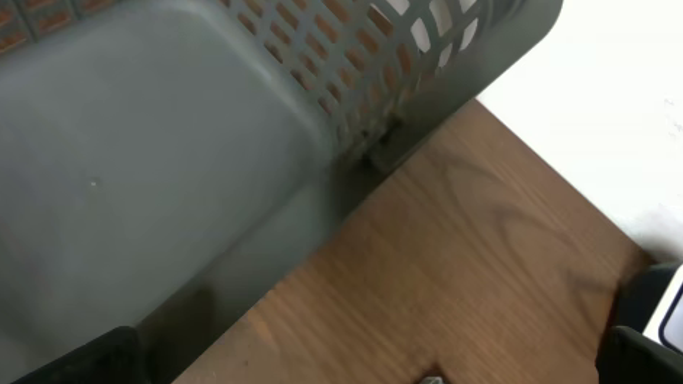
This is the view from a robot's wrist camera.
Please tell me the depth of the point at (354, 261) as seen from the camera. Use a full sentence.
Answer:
The depth of the point at (354, 261) is 43.6 cm.
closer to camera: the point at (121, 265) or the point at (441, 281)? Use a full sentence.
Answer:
Checking the point at (121, 265) against the point at (441, 281), the one with less depth is the point at (121, 265).
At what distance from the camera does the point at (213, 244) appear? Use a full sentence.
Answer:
Along the camera's viewing axis, the point at (213, 244) is 37.1 cm out.
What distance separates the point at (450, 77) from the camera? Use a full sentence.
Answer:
The point at (450, 77) has a depth from the camera of 17.2 cm.
